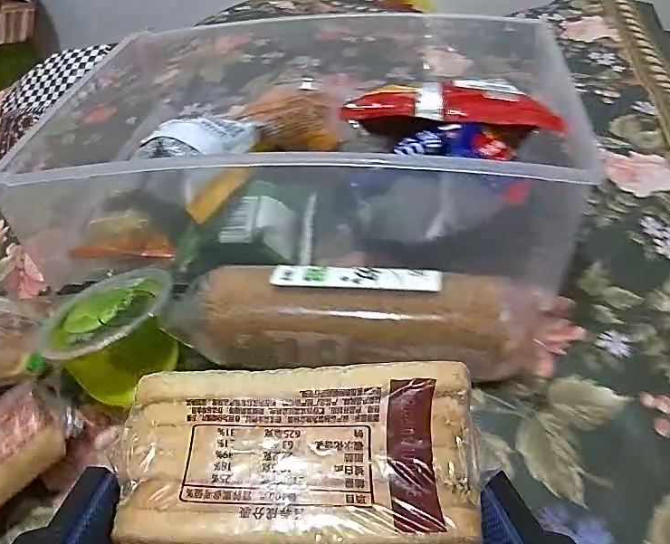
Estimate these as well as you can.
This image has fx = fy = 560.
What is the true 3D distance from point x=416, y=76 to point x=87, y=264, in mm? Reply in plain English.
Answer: distance from point x=416, y=76 to point x=87, y=264 is roughly 212 millimetres
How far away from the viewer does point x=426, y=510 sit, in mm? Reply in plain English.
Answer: The scene depth at point x=426, y=510 is 91 millimetres.
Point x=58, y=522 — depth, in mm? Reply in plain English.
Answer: In this image, the depth of point x=58, y=522 is roughly 82 millimetres.
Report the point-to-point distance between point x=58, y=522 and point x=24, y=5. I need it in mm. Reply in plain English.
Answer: Between point x=58, y=522 and point x=24, y=5, the distance is 1688 millimetres.
